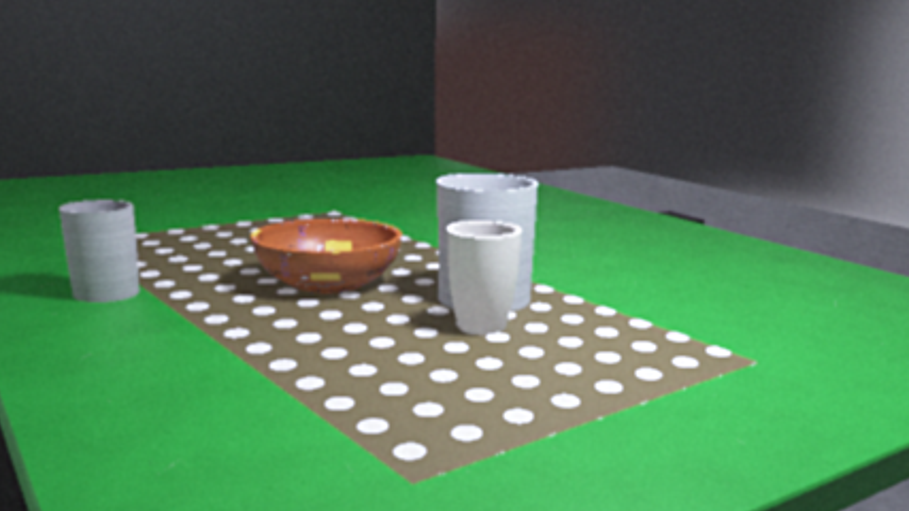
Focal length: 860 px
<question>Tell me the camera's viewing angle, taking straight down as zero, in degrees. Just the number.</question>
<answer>76</answer>
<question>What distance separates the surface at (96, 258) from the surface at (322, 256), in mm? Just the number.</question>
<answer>200</answer>
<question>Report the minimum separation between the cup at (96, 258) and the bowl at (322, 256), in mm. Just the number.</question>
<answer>103</answer>
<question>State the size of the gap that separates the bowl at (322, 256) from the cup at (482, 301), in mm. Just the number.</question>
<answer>94</answer>
